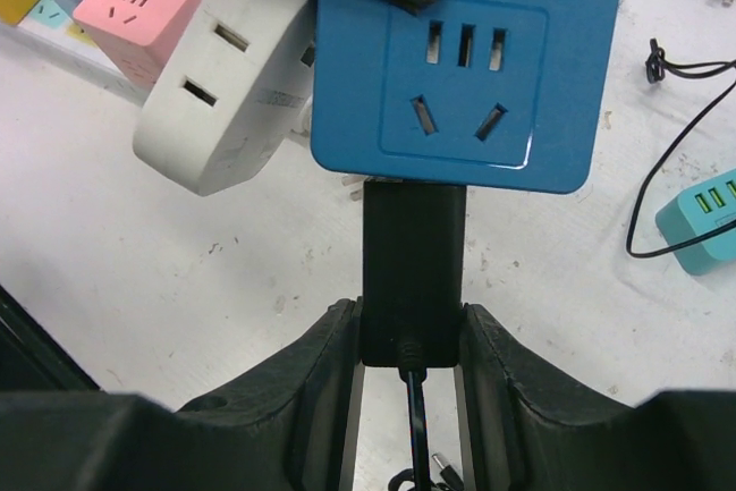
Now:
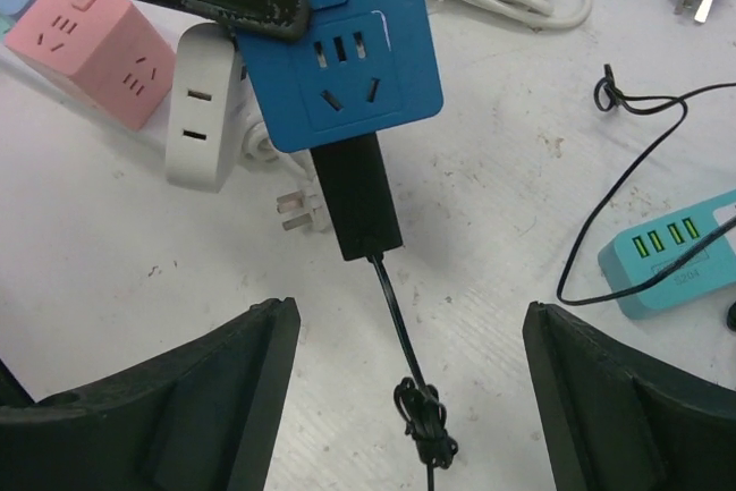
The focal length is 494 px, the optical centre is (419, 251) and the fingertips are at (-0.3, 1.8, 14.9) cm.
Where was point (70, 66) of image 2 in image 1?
[145, 37]
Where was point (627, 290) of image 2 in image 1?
[695, 240]
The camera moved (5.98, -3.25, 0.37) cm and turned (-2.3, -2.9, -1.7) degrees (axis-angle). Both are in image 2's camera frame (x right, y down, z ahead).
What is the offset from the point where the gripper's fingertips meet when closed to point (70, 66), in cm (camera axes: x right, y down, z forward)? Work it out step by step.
Match in image 1: (145, 37)
Lens distortion: small
Without the rotation = (145, 37) rotated by (2.3, 2.9, 1.7) degrees = (179, 11)
Parallax in x = 179 − 70 = 109 px
Pixels from centre = 179 − 419 = -240 px
Depth = (focal length × move right − pixels from centre × move ahead) ÷ parallax = (494 × 5.98 − (-240) × 0.37) ÷ 109 = (2954.12 − (-88.8)) ÷ 109 = 3042.92 ÷ 109 = 27.9 cm
Right of the camera ≈ -20.0 cm
Down from the camera ≈ -10.6 cm
Offset = (right, down, depth) − fingertips = (-20.0, -10.6, 27.9) − (-0.3, 1.8, 14.9) = (-19.7, -12.4, 13.0) cm
Would the fingertips close on that exact spot? no
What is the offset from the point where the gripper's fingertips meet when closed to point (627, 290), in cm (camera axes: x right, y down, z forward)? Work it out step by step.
Match in image 1: (695, 240)
Lens distortion: small
Without the rotation = (695, 240) rotated by (2.3, 2.9, 1.7) degrees = (730, 228)
Parallax in x = 730 − 627 = 103 px
Pixels from centre = 730 − 419 = 311 px
Depth = (focal length × move right − pixels from centre × move ahead) ÷ parallax = (494 × 5.98 − 311 × 0.37) ÷ 103 = (2954.12 − 115.07) ÷ 103 = 2839.05 ÷ 103 = 27.6 cm
Right of the camera = (x − centre x) × depth ÷ focal length = (627 − 419) × 27.6 ÷ 494 = 11.6 cm
Down from the camera = (y − centre y) × depth ÷ focal length = (290 − 251) × 27.6 ÷ 494 = 2.2 cm
Offset = (right, down, depth) − fingertips = (11.6, 2.2, 27.6) − (-0.3, 1.8, 14.9) = (11.9, 0.4, 12.7) cm
Would the fingertips close on that exact spot? no
